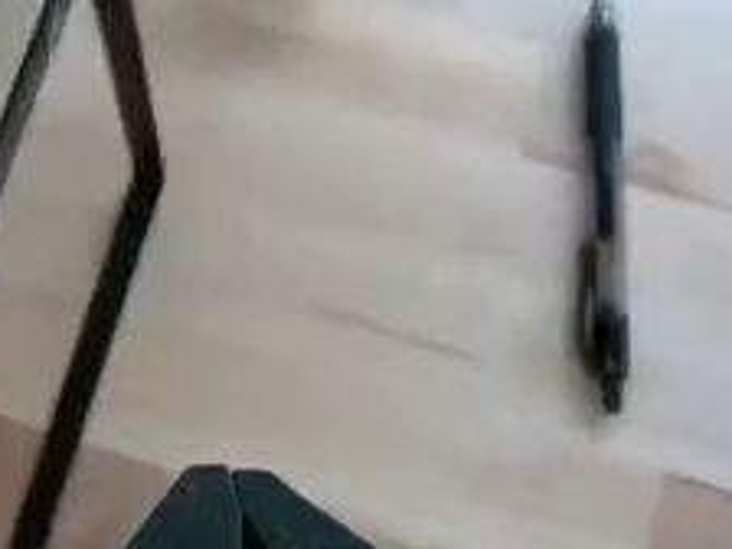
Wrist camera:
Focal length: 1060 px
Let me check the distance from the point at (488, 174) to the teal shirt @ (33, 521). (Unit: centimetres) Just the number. not visible
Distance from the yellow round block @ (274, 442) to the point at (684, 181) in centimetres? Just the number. yellow round block not visible
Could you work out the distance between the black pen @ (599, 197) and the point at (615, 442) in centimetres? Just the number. 7.8
